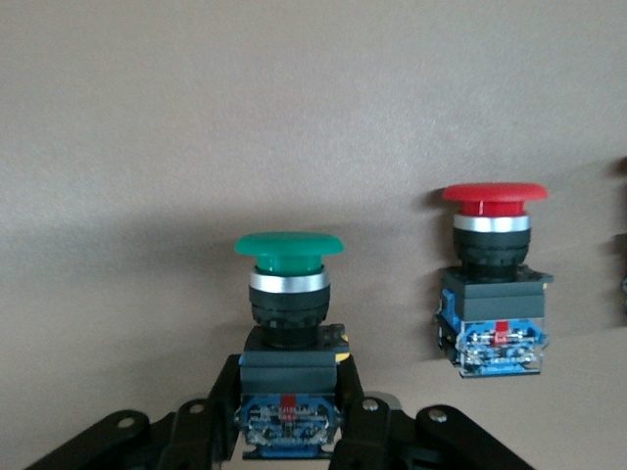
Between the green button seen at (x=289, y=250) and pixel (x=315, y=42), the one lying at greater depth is pixel (x=315, y=42).
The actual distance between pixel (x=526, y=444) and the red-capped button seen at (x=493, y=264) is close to 10 centimetres.
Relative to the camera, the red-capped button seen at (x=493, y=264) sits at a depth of 15 centimetres.
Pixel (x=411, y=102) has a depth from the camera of 16 centimetres.
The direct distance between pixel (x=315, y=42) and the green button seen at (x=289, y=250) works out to 9 centimetres.
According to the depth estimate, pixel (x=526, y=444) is 18 centimetres from the camera.
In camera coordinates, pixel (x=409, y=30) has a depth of 16 centimetres.
